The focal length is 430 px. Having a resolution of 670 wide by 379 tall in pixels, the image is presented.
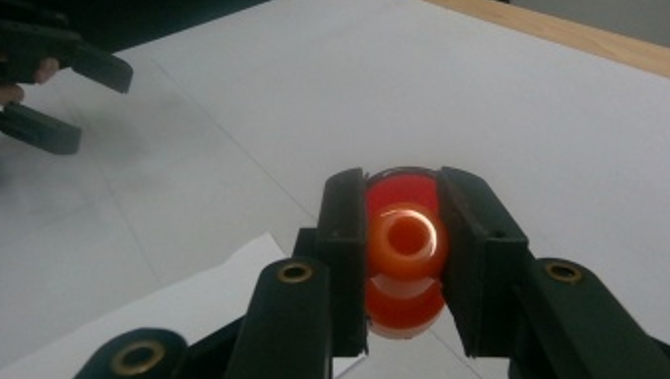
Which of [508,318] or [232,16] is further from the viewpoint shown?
[232,16]

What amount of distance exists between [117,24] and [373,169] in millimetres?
498

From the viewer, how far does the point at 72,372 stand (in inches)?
8.46

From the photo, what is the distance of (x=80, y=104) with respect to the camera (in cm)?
41.4

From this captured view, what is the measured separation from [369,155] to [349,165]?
17mm

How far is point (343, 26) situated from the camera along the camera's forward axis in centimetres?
47.2

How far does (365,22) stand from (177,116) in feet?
0.755

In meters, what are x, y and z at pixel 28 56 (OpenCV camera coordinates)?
(-0.212, -0.092, 0.310)

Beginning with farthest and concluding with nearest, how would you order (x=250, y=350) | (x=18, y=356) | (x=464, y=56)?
(x=464, y=56) → (x=18, y=356) → (x=250, y=350)

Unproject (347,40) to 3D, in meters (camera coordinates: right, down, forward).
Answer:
(0.014, -0.155, 0.447)

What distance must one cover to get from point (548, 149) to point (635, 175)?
0.054m

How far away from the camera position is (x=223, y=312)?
227 millimetres

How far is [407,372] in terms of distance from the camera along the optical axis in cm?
19.1

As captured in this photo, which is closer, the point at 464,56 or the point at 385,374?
the point at 385,374

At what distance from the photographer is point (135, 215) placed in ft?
0.959

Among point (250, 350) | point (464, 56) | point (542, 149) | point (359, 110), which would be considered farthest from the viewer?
point (464, 56)

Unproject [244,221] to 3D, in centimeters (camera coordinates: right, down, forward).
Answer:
(-5.6, 2.0, 27.4)

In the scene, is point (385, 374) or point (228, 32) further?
point (228, 32)

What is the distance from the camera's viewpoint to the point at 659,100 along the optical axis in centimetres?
30.8

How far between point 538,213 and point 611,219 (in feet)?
0.130

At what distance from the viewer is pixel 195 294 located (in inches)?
9.36

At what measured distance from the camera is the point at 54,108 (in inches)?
16.24

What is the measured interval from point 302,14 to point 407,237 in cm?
47.6
